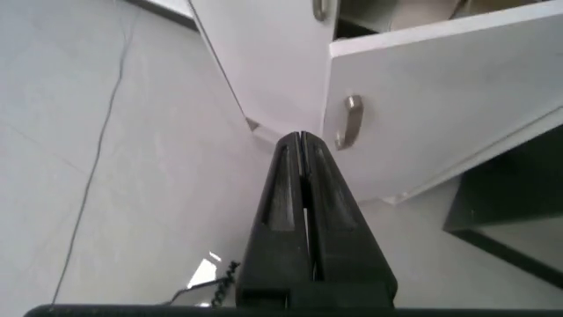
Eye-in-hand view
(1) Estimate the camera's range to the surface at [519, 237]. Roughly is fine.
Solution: From the viewpoint of this photo, the surface at [519, 237] is 0.68 m away.
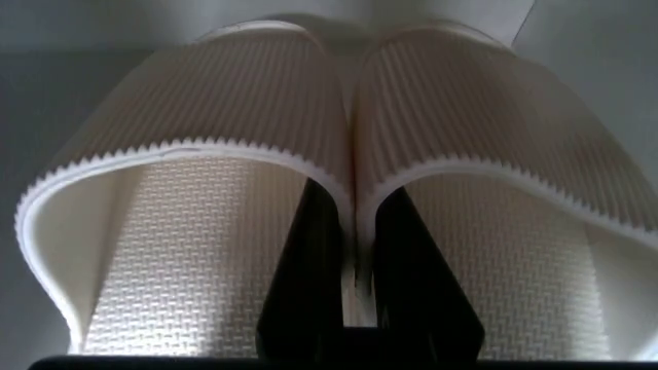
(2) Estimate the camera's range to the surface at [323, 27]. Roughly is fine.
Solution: From the viewpoint of this photo, the surface at [323, 27] is 0.25 m away.
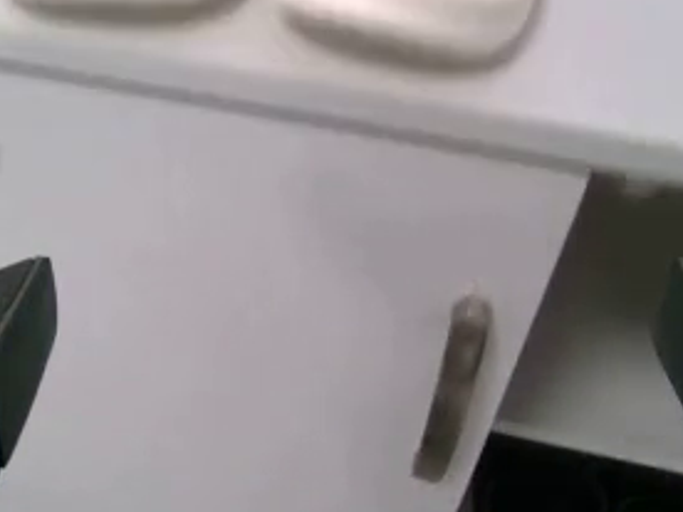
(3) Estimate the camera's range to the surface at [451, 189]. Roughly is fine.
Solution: From the viewpoint of this photo, the surface at [451, 189] is 0.25 m away.
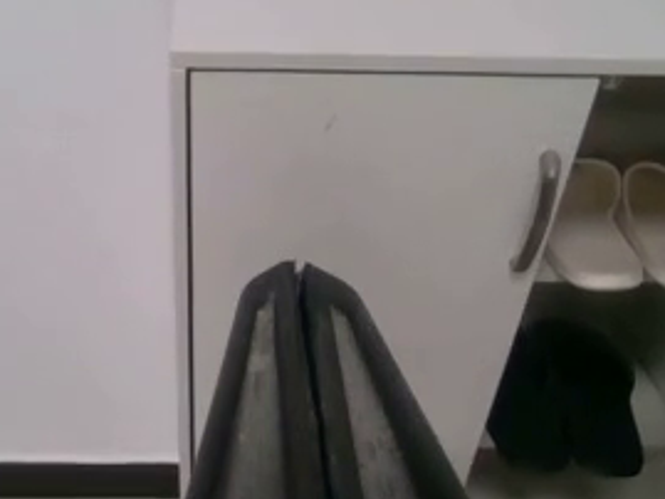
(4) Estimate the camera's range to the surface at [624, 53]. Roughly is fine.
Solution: From the viewpoint of this photo, the surface at [624, 53] is 0.56 m away.
